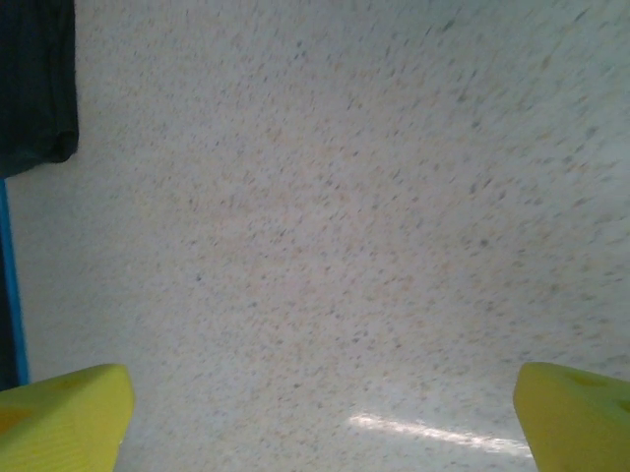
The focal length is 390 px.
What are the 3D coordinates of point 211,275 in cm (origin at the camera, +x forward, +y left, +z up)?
(35.3, 9.6, -3.3)

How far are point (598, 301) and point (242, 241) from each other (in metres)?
0.247

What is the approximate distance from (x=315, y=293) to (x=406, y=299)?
71mm

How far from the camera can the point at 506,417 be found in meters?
0.219

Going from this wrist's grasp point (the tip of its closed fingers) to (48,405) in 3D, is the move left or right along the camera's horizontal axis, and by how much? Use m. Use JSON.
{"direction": "left", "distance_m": 0.050}

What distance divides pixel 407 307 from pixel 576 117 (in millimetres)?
140

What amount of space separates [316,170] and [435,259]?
0.347 feet

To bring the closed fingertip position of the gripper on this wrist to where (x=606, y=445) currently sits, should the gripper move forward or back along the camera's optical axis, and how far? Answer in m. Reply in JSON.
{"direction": "back", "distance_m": 0.028}

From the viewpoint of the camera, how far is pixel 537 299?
0.206m

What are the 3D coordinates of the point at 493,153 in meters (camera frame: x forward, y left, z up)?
(0.213, -0.099, 0.048)

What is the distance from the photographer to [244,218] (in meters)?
0.324

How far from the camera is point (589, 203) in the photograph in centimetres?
19.1

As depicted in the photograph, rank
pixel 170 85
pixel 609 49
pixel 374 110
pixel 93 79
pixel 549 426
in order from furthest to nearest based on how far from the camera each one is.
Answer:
pixel 93 79 > pixel 170 85 > pixel 374 110 > pixel 609 49 > pixel 549 426

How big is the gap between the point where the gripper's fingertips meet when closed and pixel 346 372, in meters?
0.196

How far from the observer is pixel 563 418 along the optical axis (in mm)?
76

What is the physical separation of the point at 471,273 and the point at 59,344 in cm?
57.8

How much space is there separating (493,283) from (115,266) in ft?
1.331

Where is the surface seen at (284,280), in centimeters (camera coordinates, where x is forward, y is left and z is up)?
(30.4, 2.5, -3.2)

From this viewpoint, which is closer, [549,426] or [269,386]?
[549,426]

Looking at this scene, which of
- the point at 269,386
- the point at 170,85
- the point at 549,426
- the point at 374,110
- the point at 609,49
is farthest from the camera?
the point at 170,85

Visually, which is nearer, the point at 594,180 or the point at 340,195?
the point at 594,180

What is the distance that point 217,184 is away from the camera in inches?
13.39

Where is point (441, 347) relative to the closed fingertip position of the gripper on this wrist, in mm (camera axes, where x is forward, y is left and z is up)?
(145, -76, -32)

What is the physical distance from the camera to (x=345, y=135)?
26.5cm

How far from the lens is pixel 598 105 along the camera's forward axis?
0.186 m

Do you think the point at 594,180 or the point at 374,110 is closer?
the point at 594,180

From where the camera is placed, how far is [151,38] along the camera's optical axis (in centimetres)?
37.9
